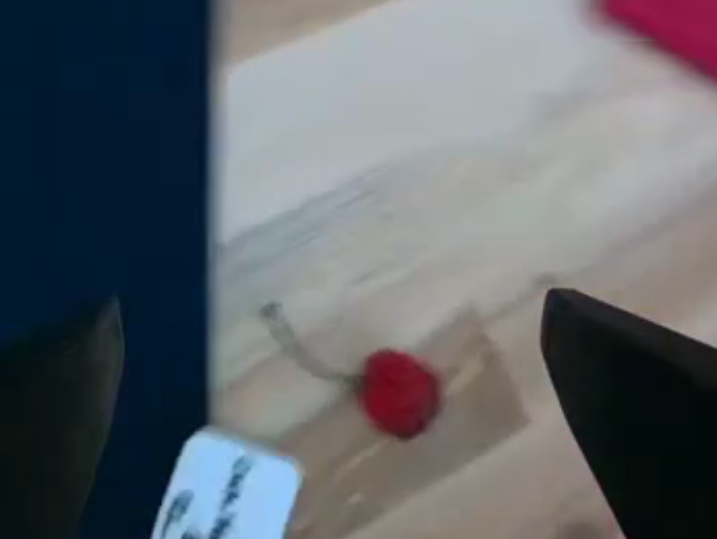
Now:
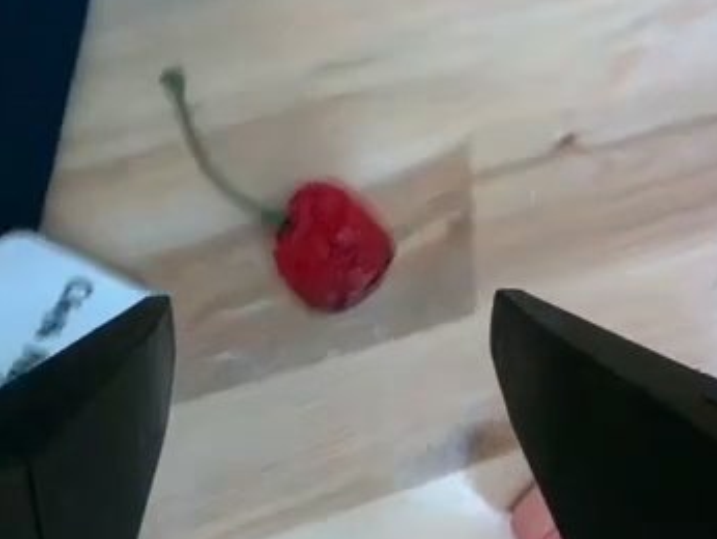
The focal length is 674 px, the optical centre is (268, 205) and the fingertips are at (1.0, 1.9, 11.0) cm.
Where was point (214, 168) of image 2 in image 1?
[309, 362]
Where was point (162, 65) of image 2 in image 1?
[259, 304]
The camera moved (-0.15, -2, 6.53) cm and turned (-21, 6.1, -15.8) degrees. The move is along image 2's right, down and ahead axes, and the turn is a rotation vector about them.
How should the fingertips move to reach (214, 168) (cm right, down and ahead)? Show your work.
Same point in image 1: (309, 362)
Lens distortion: small
Corrected for the turn = (309, 362) rotated by (21, -6.1, 15.8) degrees = (227, 110)
Disparity in y = 110 - 168 = -58 px
Pixels from centre = 110 - 205 = -95 px
Depth = (focal length * move down - pixels from centre * move ahead) / disparity = (674 * (-2) - (-95) * 6.53) / (-58) = (-1348 - (-620.35)) / (-58) = -727.65 / (-58) = 12.5 cm
Right of the camera = (x - centre x) * depth / focal length = (214 - 268) * 12.5 / 674 = -1.0 cm
Down from the camera = (y - centre y) * depth / focal length = (168 - 205) * 12.5 / 674 = -0.7 cm
From the fingertips = (right, down, depth) - fingertips = (-1.0, -0.7, 12.5) - (1.0, 1.9, 11.0) = (-2.0, -2.6, 1.5) cm
Between the fingers? no
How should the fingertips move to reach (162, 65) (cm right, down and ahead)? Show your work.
Same point in image 1: (259, 304)
Lens distortion: small
Corrected for the turn = (259, 304) rotated by (21, -6.1, 15.8) degrees = (194, 40)
Disparity in x = 194 - 162 = 32 px
Pixels from centre = 194 - 268 = -74 px
Depth = (focal length * move right - pixels from centre * move ahead) / disparity = (674 * (-0.15) - (-74) * 6.53) / 32 = (-101.1 - (-483.22)) / 32 = 382.12 / 32 = 11.9 cm
Right of the camera = (x - centre x) * depth / focal length = (162 - 268) * 11.9 / 674 = -1.9 cm
Down from the camera = (y - centre y) * depth / focal length = (65 - 205) * 11.9 / 674 = -2.5 cm
From the fingertips = (right, down, depth) - fingertips = (-1.9, -2.5, 11.9) - (1.0, 1.9, 11.0) = (-2.9, -4.4, 0.9) cm
Between the fingers? no
